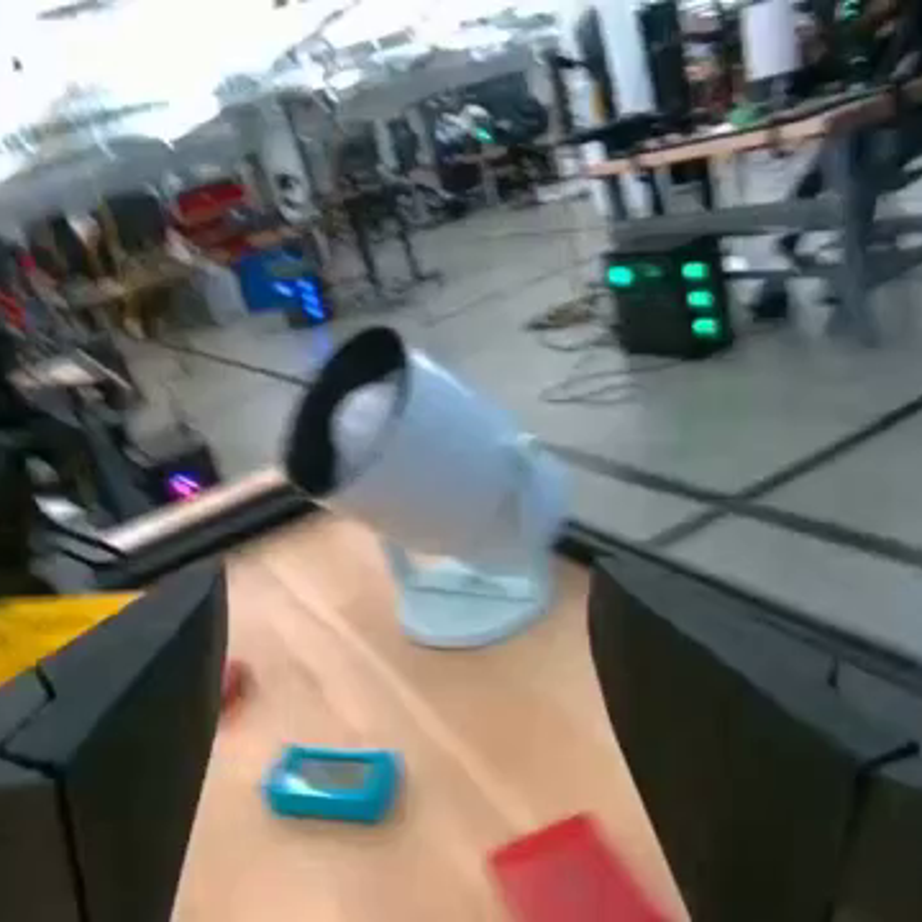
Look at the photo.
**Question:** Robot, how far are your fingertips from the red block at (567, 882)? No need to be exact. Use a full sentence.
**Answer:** From the end effector fingertips to the red block at (567, 882) it is 24 cm.

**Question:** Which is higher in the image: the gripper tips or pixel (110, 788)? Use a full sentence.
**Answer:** In the image, the gripper tips appear higher than pixel (110, 788).

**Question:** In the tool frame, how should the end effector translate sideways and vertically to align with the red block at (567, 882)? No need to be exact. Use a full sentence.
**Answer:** To center the red block at (567, 882) on the tool axis, the gripper moves 7 cm to the right and 19 cm down.

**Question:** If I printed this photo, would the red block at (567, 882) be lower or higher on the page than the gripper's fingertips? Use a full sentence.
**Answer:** In the photo, the red block at (567, 882) appears lower than the gripper's fingertips.

